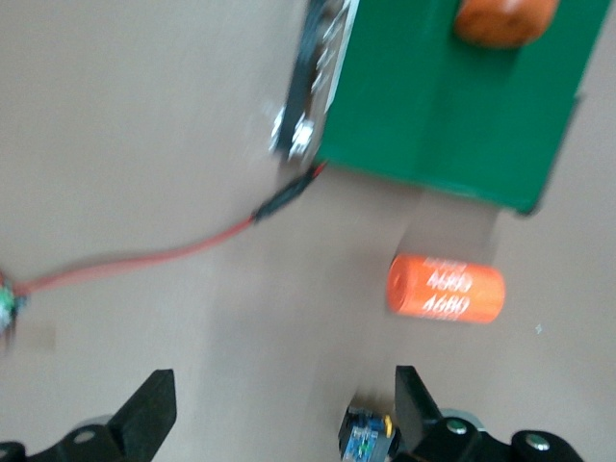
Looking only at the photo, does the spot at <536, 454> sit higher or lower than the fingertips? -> lower
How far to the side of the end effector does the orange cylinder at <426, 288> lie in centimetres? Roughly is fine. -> 10 to the right
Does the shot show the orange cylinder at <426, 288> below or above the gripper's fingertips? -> above
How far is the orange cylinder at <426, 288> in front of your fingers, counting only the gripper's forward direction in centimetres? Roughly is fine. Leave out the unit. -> 12
